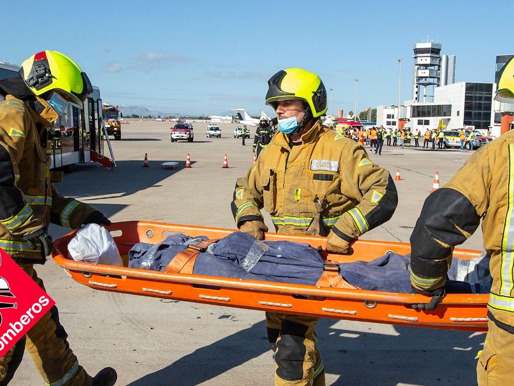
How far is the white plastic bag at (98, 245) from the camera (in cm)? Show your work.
Opposite edges: (67, 248), (118, 248)
True size ≈ 32.0 cm
Size in the image = 118 − 67 = 51 px
Focal length ≈ 530 px
Depth = focal length × true size ÷ size in the image = 530 × 32.0 ÷ 51 = 332.5 cm
